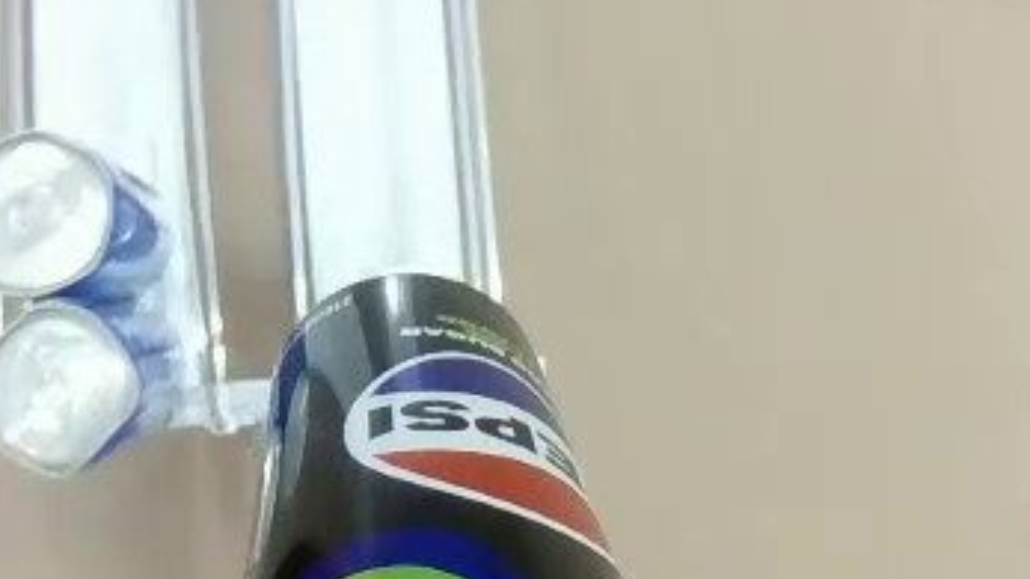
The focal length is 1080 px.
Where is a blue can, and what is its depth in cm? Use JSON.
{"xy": [72, 384], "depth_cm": 31.8}
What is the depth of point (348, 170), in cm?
45.6
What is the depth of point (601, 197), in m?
0.471
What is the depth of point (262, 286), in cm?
45.9
